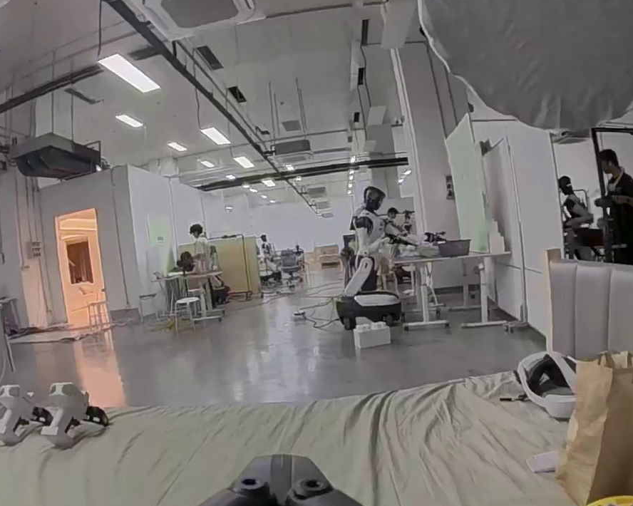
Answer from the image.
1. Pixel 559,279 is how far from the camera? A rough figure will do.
111 centimeters
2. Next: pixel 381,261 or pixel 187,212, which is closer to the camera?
pixel 381,261
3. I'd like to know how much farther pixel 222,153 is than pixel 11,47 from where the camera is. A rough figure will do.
297 centimeters
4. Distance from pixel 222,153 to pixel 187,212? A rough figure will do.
144 centimeters
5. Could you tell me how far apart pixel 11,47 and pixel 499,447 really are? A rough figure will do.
825 centimeters
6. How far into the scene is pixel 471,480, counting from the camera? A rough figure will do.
66 centimeters
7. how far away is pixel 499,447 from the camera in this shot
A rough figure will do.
76 centimeters
